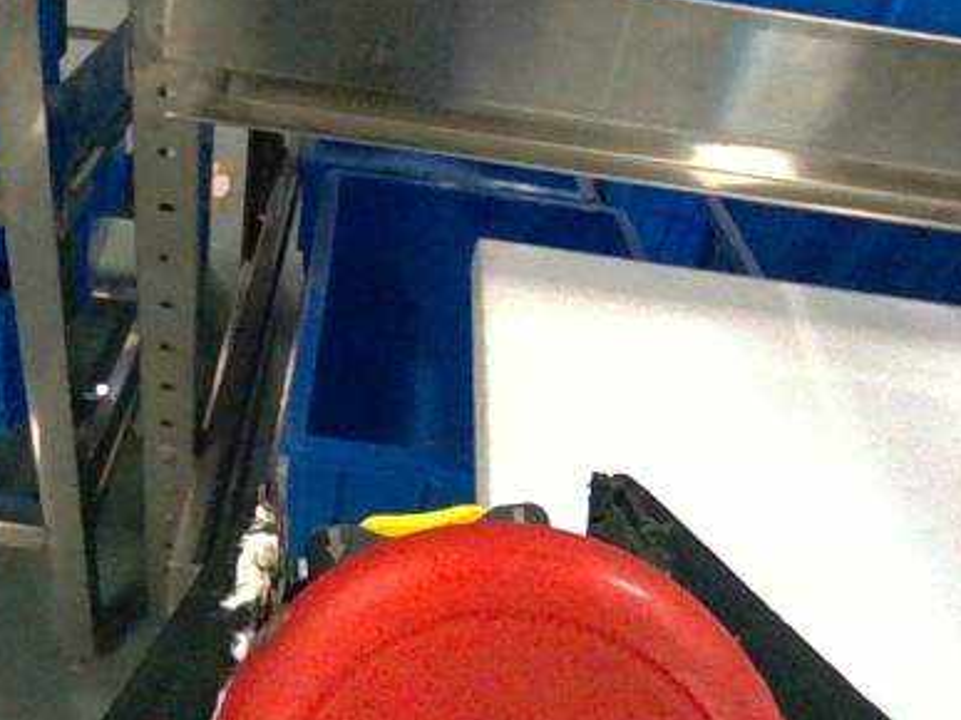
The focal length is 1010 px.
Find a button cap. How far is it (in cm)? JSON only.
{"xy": [505, 701], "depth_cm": 6.4}
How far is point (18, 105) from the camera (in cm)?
63.2
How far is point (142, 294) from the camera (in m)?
0.787
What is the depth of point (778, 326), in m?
0.580
